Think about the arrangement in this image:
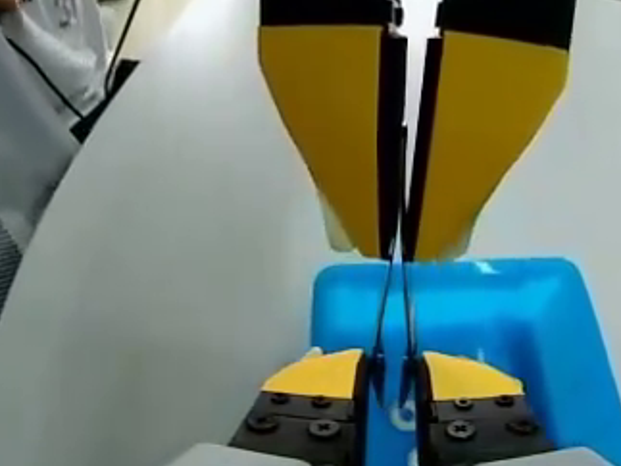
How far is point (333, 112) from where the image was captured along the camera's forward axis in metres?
0.065

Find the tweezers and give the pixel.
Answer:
(408, 305)

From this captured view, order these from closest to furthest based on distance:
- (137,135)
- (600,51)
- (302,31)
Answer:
(302,31) → (137,135) → (600,51)

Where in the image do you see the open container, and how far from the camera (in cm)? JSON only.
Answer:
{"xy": [546, 324], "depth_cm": 17.6}

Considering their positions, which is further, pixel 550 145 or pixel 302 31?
pixel 550 145

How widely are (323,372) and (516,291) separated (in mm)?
122

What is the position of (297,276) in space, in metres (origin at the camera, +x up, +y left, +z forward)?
(-0.025, 0.008, 0.234)

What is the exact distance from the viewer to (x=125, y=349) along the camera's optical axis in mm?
209

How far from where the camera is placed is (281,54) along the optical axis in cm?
6.1

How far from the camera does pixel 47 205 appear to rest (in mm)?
300

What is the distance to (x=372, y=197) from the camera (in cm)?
7.3

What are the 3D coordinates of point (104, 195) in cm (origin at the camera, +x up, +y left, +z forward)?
(2.2, 15.9, 28.3)

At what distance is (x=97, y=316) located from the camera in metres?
0.221

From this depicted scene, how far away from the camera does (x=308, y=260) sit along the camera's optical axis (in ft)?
0.787

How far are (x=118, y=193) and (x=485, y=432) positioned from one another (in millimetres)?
286

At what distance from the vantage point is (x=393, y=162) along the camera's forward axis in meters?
0.071

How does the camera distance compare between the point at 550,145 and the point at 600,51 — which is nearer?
the point at 550,145

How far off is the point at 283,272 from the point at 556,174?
0.701 ft

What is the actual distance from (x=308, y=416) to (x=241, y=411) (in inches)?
4.84
